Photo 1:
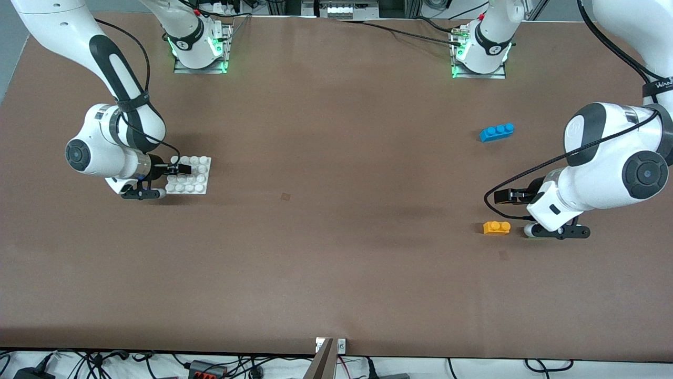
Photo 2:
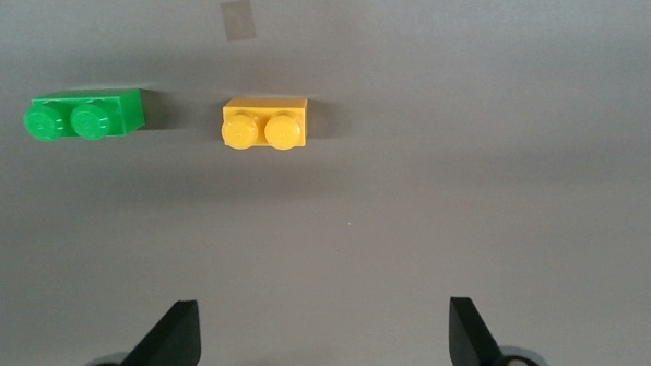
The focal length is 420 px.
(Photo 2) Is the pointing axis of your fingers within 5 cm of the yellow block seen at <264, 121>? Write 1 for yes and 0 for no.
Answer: 0
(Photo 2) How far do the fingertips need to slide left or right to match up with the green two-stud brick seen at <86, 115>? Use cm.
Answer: left: 17.8
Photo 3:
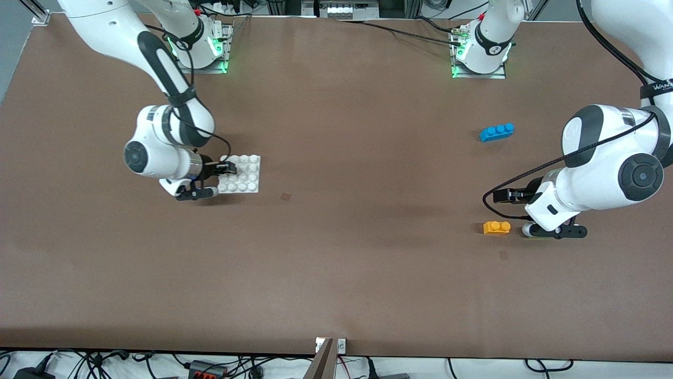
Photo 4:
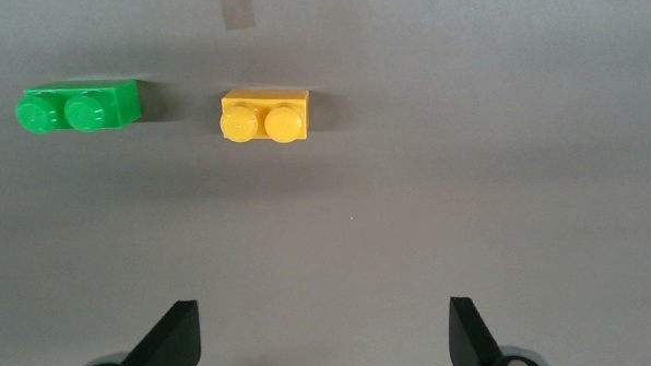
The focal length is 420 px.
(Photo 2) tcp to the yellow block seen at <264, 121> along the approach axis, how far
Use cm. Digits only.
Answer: 16.6
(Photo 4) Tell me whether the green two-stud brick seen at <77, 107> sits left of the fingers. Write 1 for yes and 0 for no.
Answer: 1
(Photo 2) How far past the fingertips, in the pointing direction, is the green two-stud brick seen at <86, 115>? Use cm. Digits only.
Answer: 13.9
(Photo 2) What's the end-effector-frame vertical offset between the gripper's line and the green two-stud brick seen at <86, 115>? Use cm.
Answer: up: 7.3
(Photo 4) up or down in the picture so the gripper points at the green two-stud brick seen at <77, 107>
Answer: up
